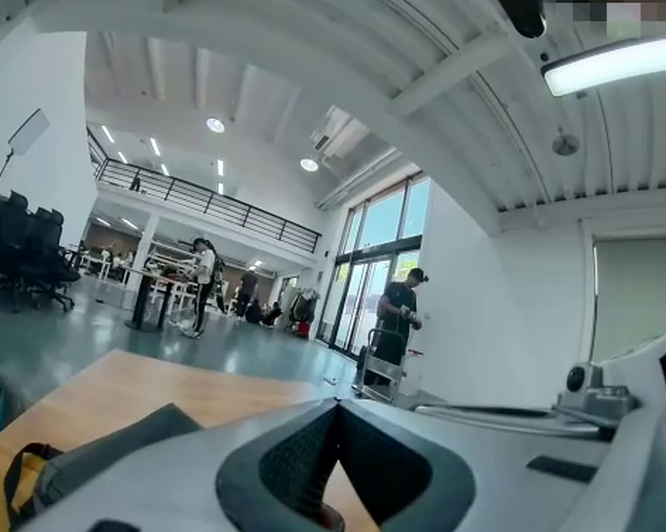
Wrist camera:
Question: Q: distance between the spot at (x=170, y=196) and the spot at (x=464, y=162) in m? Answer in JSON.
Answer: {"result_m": 7.32}

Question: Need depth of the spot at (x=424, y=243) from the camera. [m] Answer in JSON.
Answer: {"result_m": 3.46}

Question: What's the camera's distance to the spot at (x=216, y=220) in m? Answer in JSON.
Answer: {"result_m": 5.85}

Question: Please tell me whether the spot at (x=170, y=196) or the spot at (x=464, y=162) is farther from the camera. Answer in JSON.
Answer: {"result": "spot at (x=170, y=196)"}

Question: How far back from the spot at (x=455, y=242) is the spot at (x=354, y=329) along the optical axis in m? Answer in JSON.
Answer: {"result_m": 1.72}

